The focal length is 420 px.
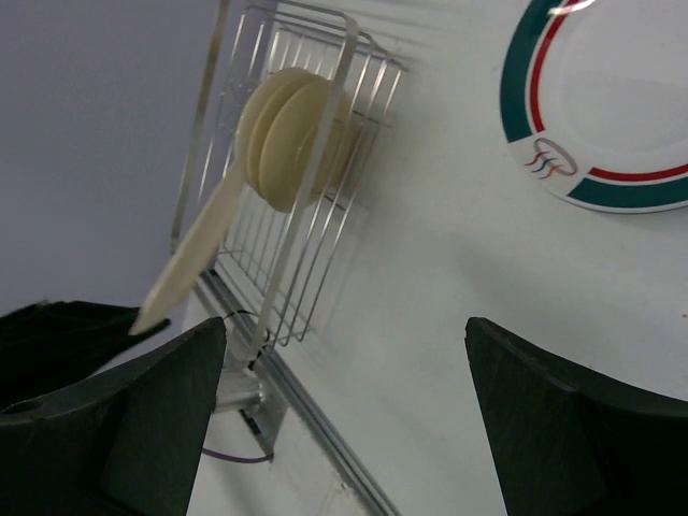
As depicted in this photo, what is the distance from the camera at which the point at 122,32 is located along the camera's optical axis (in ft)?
1.970

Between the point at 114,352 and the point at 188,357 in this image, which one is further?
the point at 114,352

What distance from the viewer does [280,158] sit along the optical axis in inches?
16.44

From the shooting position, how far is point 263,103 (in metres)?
0.424

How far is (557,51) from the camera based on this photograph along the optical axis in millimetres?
318

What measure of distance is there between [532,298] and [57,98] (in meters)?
0.673

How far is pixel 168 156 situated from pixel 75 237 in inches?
8.06

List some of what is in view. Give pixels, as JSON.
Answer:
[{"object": "rack", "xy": [313, 66]}]

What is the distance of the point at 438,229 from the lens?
42.7cm

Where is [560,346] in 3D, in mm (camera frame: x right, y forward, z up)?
(169, 337, -69)

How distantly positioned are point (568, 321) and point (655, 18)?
0.713 ft

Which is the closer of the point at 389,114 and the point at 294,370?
the point at 389,114

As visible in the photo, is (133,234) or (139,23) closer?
(139,23)

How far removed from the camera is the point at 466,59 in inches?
15.91

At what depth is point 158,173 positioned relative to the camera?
0.731m

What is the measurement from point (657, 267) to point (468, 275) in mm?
151

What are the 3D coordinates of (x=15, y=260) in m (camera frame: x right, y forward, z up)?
(-0.535, 0.670, 0.000)

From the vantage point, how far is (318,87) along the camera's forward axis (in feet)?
1.396
